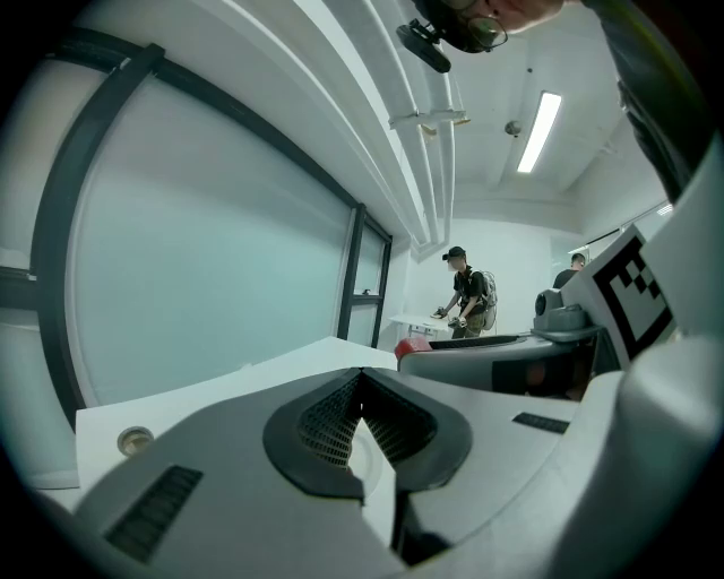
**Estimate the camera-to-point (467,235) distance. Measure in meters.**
2.82 m

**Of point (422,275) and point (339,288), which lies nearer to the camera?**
point (339,288)

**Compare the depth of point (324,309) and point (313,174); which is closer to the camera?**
point (313,174)

